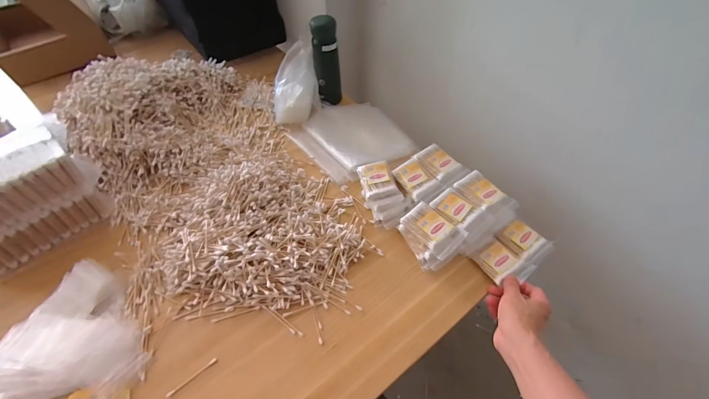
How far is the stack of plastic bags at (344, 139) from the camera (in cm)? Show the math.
Edges: (288, 131), (416, 149)
Physical size ≈ 27.2 cm
Size in the image = sqrt((416 - 288)^2 + (149 - 131)^2) = 129 px
Focal length ≈ 320 px
Depth = focal length * physical size / size in the image = 320 * 27.2 / 129 = 67.5 cm
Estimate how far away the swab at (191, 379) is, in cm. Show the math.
Edges: (165, 397), (217, 358)
Physical size ≈ 8.4 cm
Size in the image = sqrt((217 - 165)^2 + (397 - 358)^2) = 65 px
Depth = focal length * physical size / size in the image = 320 * 8.4 / 65 = 41.4 cm
